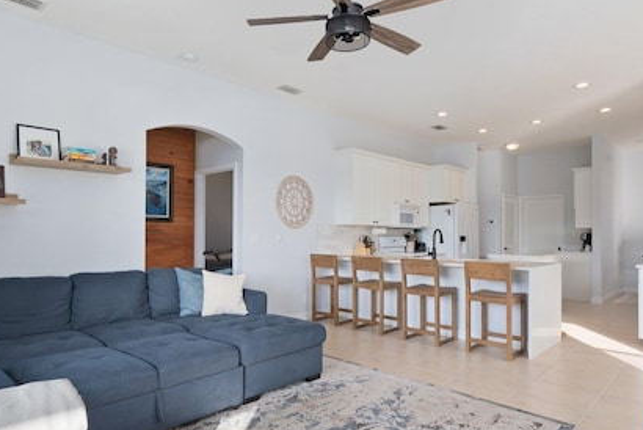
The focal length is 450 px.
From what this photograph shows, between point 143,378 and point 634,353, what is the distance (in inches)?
187

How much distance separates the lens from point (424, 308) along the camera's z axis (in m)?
5.14

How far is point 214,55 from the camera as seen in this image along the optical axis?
4296mm

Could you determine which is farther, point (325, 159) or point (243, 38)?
point (325, 159)

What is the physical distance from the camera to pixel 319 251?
20.1ft

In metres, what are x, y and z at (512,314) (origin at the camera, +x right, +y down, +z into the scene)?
(1.81, 0.97, 4.45)

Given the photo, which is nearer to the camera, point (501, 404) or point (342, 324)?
point (501, 404)

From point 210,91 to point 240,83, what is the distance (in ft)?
1.41

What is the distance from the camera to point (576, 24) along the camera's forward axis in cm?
385

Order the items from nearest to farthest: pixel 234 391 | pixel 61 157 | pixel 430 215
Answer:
1. pixel 234 391
2. pixel 61 157
3. pixel 430 215

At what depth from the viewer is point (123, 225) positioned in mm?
4027

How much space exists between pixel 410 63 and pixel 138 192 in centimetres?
296

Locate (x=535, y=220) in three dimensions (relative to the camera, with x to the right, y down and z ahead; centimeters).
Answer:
(432, 13, 956)

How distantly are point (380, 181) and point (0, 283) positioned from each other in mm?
4972

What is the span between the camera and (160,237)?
6.16 m

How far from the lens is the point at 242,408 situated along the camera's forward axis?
2.93m

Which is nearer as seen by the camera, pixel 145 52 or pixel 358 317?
pixel 145 52

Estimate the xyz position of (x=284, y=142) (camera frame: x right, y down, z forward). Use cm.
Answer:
(-49, -92, 570)

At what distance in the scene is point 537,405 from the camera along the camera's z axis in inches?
127

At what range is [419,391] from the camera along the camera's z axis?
3.39m

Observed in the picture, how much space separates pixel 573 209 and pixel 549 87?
179 inches

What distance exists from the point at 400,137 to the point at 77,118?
17.4 ft

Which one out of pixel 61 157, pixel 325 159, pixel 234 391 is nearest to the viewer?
pixel 234 391
